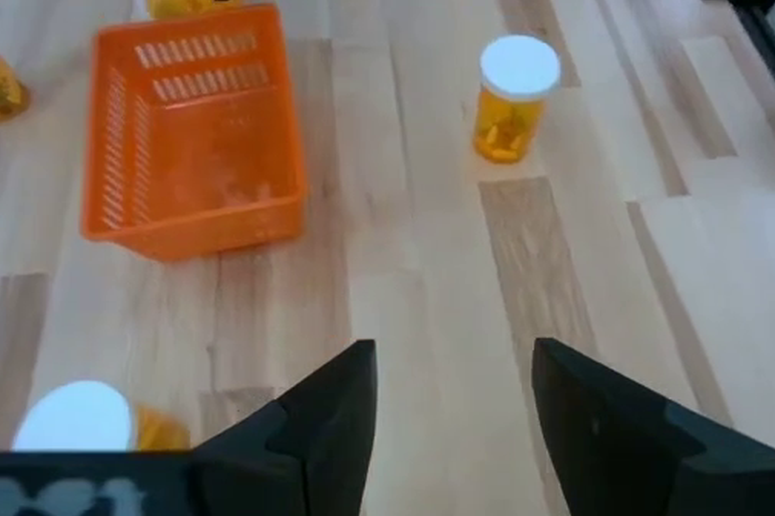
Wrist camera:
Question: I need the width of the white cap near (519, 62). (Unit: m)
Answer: About 0.044 m

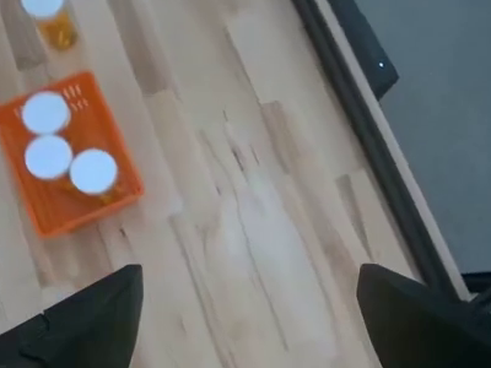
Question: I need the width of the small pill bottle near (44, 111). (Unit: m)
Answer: About 0.049 m

